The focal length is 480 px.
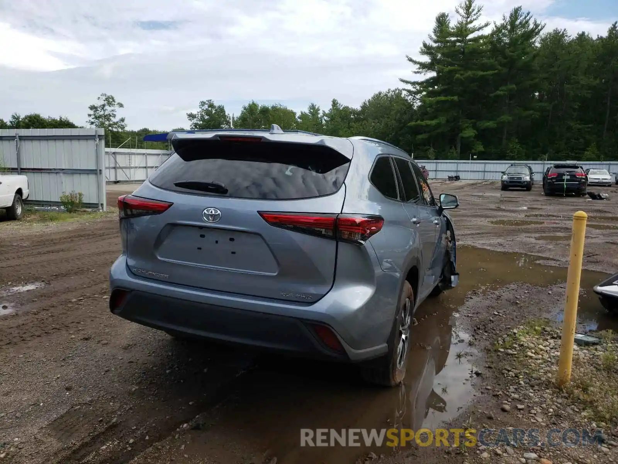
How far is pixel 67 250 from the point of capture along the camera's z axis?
28.7 ft

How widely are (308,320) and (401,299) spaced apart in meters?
0.89

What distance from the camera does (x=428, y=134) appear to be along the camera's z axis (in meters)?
57.3

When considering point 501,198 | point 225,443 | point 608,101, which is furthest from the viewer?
point 608,101

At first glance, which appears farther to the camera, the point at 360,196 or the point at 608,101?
the point at 608,101

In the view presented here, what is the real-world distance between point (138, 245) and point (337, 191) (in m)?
1.39

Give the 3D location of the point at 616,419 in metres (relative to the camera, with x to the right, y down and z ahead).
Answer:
(2.08, 1.27, 3.26)

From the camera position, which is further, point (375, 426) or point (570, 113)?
point (570, 113)

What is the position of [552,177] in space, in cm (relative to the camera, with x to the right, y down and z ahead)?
(1201, -270, 2380)

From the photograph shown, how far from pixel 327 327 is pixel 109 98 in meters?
65.9

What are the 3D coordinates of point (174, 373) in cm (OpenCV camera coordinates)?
(-107, 113, 386)

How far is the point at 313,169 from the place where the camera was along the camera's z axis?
121 inches

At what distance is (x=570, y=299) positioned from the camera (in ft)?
11.7

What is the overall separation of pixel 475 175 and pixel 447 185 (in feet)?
36.9

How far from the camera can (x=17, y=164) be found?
15.3 metres

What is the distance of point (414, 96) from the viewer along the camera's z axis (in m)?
59.4

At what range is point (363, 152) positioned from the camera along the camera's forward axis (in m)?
3.38

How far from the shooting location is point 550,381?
12.5 feet

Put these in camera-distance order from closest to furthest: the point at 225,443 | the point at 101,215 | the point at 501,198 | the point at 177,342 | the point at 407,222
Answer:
the point at 225,443 < the point at 407,222 < the point at 177,342 < the point at 101,215 < the point at 501,198

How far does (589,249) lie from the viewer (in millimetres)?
9602

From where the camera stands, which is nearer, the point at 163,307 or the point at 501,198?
the point at 163,307

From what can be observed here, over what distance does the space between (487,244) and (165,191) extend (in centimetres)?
841

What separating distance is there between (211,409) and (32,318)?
9.34 feet
